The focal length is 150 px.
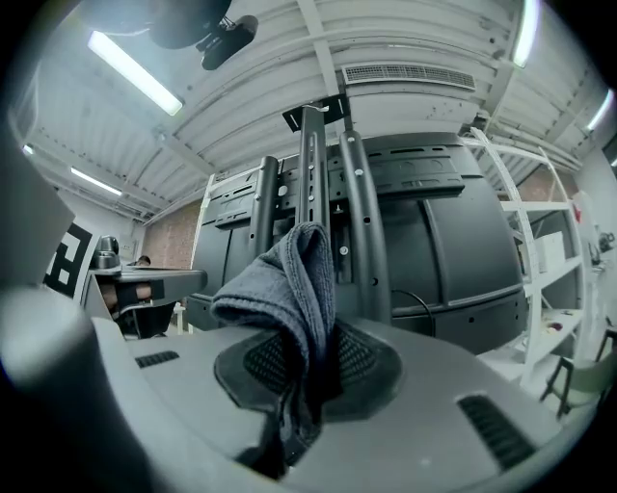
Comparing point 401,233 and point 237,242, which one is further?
point 237,242

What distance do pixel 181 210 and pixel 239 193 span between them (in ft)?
10.714

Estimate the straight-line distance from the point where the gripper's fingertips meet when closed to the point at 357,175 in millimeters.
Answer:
230

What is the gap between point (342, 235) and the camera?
1.025ft

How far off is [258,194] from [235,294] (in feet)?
0.894

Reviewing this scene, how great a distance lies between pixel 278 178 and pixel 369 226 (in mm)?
281

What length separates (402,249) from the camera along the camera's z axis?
29.1 cm

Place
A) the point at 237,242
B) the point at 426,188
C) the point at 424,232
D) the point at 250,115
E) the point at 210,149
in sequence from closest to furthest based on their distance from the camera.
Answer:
the point at 426,188 < the point at 424,232 < the point at 237,242 < the point at 250,115 < the point at 210,149

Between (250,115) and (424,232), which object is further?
(250,115)

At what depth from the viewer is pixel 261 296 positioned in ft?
0.264

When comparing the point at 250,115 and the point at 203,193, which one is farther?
the point at 203,193

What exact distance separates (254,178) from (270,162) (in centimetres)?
29.1

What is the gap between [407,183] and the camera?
0.245 m

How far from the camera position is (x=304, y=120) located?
0.394 metres

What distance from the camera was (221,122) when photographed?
1.289 meters

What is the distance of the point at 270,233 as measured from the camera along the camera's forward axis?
29.2cm

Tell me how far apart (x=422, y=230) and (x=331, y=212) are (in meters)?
0.218

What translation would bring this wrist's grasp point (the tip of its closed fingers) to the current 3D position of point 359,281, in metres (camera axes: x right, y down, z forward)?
(0.076, 0.002, 0.095)

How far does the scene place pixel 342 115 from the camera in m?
0.470

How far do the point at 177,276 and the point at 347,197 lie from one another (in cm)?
29.6

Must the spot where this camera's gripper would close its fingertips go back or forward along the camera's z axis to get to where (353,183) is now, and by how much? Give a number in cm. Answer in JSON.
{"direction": "forward", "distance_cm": 13.4}

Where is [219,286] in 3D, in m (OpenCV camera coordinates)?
(-0.320, 0.149, 0.443)

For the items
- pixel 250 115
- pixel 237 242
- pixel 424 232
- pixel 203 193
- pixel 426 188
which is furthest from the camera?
pixel 203 193

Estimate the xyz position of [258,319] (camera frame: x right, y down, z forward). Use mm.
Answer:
(-32, 46, 79)

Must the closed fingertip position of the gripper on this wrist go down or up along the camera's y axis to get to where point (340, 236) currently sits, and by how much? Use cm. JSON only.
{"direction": "up", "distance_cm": 6.9}

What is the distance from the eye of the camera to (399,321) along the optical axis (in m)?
0.246

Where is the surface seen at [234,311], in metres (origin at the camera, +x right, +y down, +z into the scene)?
(-0.048, 0.042, 0.080)
